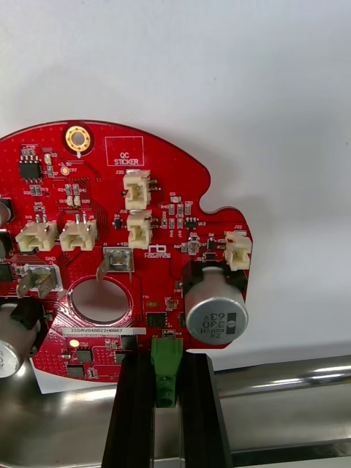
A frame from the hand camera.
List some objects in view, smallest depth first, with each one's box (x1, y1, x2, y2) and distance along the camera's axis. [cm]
- red circuit board: [0, 121, 252, 382]; 7.9 cm
- shiny metal tray: [0, 356, 351, 468]; 12.2 cm

